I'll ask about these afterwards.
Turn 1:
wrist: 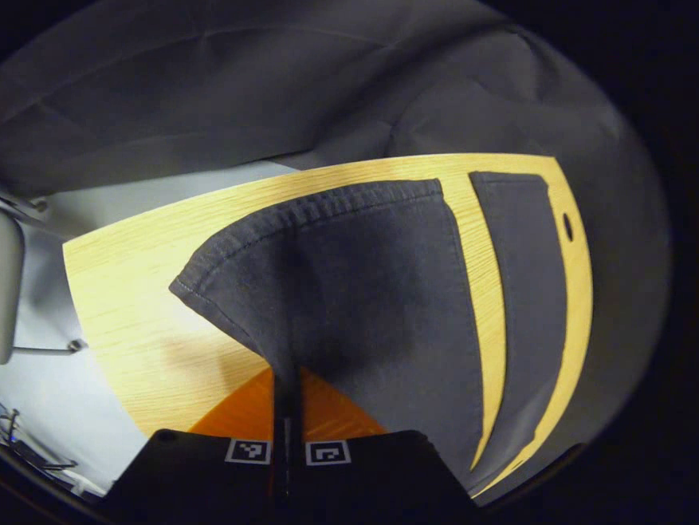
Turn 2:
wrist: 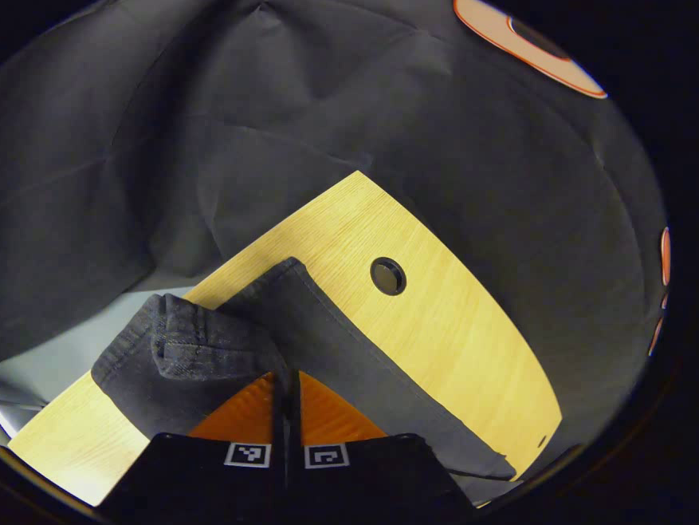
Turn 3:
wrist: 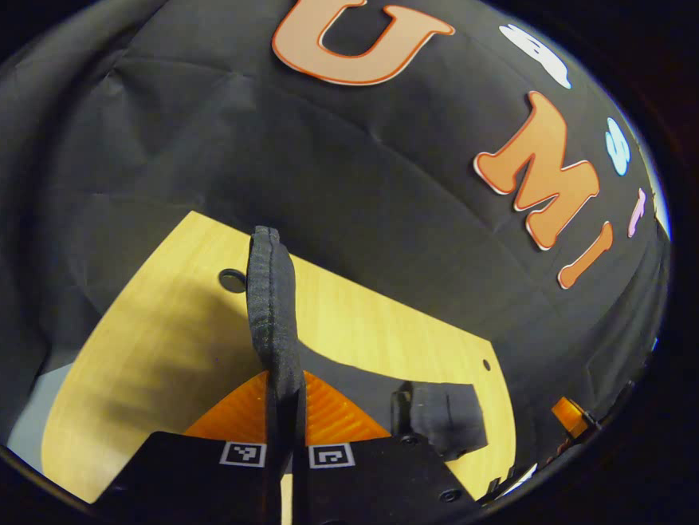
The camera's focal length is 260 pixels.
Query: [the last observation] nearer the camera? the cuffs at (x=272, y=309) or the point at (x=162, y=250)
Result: The cuffs at (x=272, y=309)
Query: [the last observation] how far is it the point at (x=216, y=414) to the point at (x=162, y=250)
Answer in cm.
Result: 39.0 centimeters
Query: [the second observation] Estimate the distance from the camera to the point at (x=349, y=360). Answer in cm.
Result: 25.4 centimeters
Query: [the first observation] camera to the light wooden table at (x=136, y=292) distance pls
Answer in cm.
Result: 12.0 centimeters
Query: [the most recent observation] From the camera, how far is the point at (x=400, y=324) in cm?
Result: 62.6 centimeters
